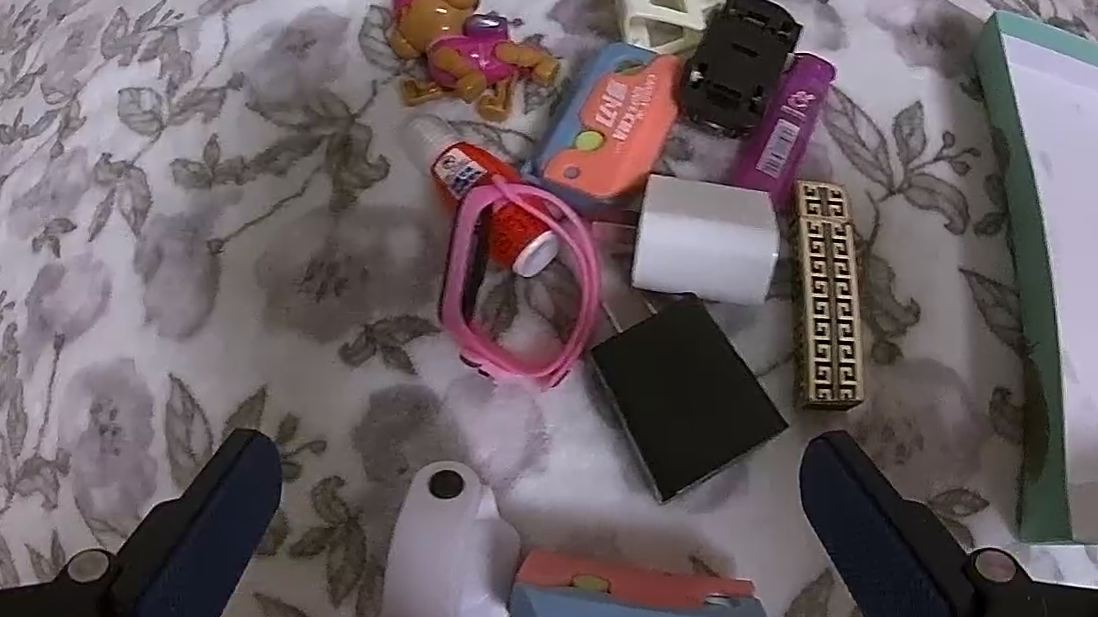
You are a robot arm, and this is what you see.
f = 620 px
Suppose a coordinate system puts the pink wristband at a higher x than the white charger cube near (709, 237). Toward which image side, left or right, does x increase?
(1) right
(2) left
2

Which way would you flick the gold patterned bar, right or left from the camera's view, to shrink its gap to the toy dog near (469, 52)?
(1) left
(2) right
1

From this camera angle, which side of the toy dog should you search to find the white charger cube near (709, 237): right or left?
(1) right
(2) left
1

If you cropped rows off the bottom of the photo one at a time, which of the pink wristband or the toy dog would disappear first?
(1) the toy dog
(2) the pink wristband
2

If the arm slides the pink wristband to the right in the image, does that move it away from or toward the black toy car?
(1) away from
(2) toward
2

